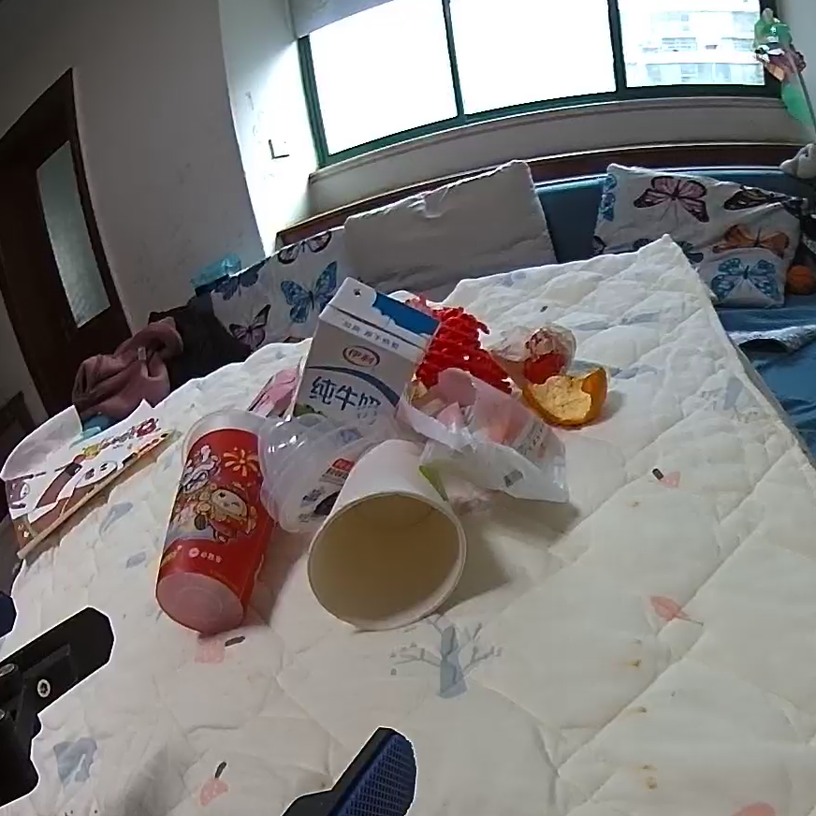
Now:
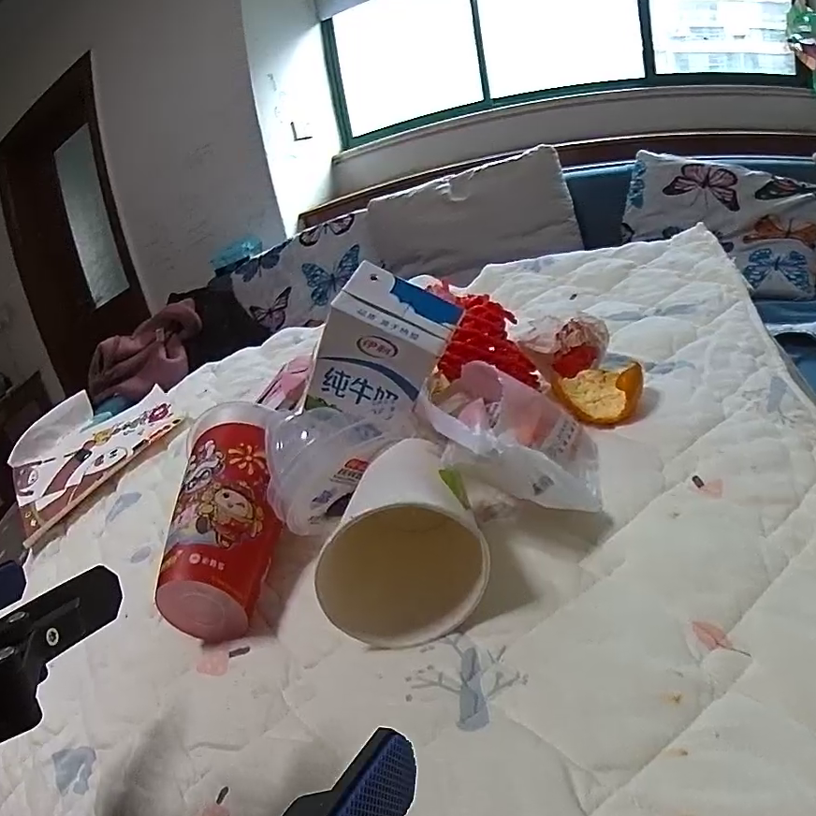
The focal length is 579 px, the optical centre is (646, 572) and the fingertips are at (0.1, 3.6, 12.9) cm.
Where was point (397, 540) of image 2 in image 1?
[381, 534]
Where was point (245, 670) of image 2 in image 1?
[241, 658]
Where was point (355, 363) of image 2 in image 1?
[341, 372]
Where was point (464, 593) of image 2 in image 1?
[443, 578]
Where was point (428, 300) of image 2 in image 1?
[407, 313]
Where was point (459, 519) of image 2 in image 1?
[438, 508]
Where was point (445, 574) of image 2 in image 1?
[425, 562]
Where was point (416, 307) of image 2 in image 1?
[397, 319]
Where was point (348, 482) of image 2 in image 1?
[335, 481]
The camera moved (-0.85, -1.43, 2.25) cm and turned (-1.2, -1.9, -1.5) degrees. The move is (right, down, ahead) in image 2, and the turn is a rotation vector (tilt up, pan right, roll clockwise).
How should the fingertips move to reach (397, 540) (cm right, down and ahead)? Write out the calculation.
In image 1: (381, 534)
Lens distortion: too large to triangulate
Depth by eye: about 22.3 cm
Right of the camera: about -10.3 cm
Down from the camera: about -1.3 cm
Offset = (right, down, depth) - fingertips = (-10.3, -1.3, 22.3) - (0.1, 3.6, 12.9) = (-10.4, -4.9, 9.4) cm
If I closed now, would that point be between the fingertips? no
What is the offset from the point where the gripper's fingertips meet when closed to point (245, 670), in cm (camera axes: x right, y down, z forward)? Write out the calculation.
In image 1: (241, 658)
Lens distortion: too large to triangulate
Depth by eye: about 22.9 cm
Right of the camera: about -19.5 cm
Down from the camera: about 4.8 cm
Offset = (right, down, depth) - fingertips = (-19.5, 4.8, 22.9) - (0.1, 3.6, 12.9) = (-19.6, 1.2, 10.0) cm
If I closed now, would that point be between the fingertips? no
